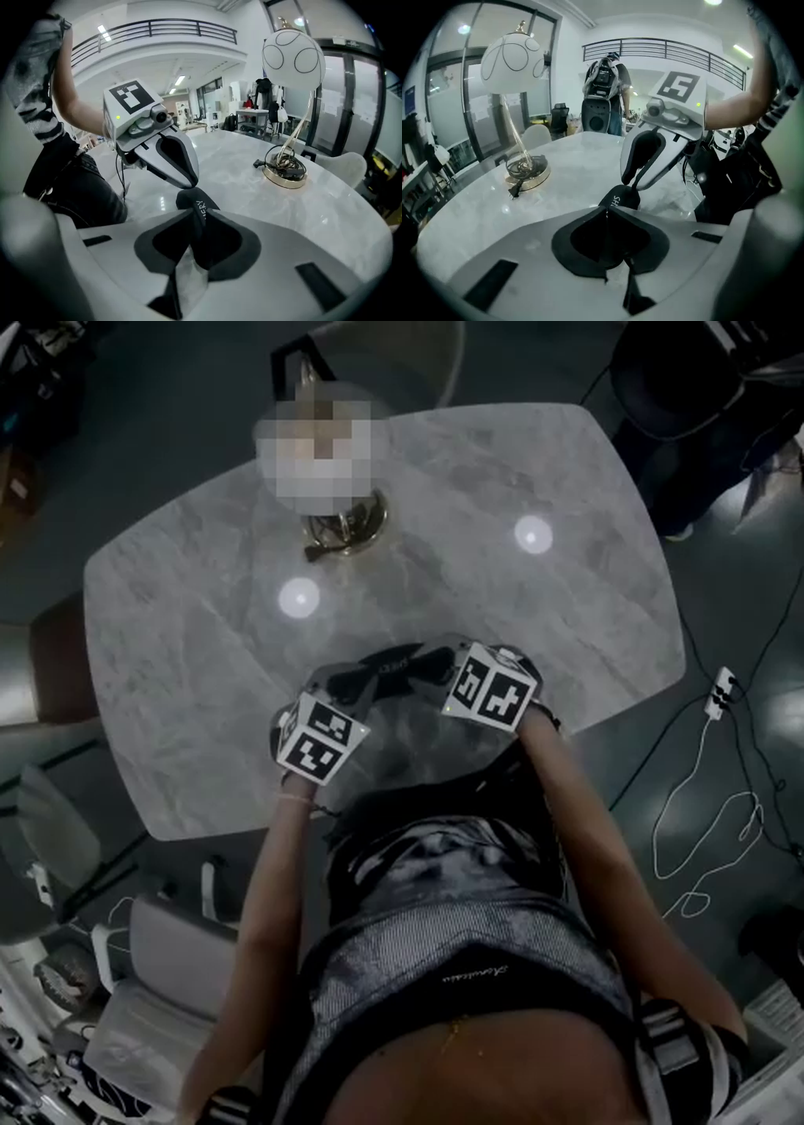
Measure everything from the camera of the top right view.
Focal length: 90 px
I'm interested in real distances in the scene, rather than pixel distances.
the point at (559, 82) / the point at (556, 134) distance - 179.4 centimeters
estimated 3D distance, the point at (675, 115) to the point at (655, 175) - 9.1 centimeters
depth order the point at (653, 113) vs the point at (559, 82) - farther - the point at (559, 82)
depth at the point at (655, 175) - 11.0 centimeters
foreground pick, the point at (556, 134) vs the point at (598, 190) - the point at (598, 190)
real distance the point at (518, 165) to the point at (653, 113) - 34.8 centimeters
